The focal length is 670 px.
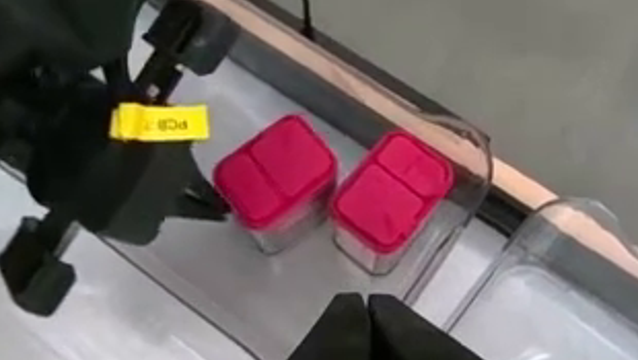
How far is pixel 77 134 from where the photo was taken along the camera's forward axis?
29.0 cm

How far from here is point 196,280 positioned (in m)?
0.450

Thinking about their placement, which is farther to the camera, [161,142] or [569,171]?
[569,171]

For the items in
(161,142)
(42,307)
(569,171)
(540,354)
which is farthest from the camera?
(569,171)

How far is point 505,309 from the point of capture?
436 mm

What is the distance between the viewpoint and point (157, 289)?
449 millimetres

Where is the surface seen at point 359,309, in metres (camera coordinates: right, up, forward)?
(0.006, -0.019, 0.098)

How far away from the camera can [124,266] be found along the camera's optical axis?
1.493 feet

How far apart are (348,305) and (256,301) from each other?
35.3 centimetres

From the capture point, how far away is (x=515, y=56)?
1.461m

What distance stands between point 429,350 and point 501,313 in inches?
14.76

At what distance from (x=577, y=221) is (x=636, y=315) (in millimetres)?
73

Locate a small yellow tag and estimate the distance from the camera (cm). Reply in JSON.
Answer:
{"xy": [155, 126], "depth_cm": 28.1}

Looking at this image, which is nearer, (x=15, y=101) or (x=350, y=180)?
(x=15, y=101)

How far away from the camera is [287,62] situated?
484 mm

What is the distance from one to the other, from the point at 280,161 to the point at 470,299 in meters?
0.161

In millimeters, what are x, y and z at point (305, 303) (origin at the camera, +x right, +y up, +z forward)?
(-9, -83, 443)

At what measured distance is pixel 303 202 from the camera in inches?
15.01
